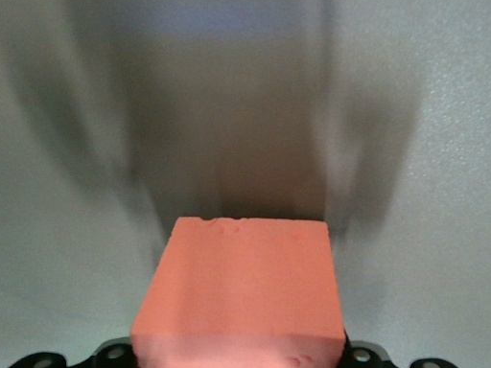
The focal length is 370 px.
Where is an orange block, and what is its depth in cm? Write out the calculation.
Position in the image: (238, 330)
Opposite edges: (136, 316), (340, 316)
Apparent span = 340 - 136 = 204 px
Actual span ≈ 5.9 cm
Distance from the camera = focal length × actual span / apparent span = 370 × 5.9 / 204 = 10.7 cm
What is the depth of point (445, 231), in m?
0.146
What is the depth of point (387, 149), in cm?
13.3
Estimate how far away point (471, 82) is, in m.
0.116
